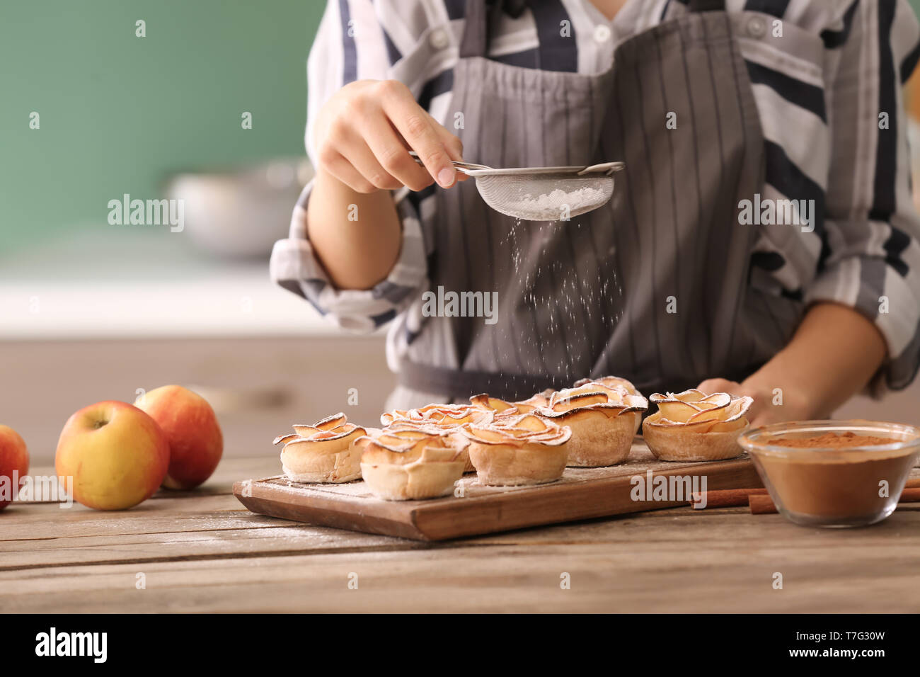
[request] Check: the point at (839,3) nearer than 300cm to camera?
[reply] Yes.
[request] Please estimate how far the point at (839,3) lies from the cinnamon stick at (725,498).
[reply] Around 51.6cm.
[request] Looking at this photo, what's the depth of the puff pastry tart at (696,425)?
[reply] Around 98.7cm.
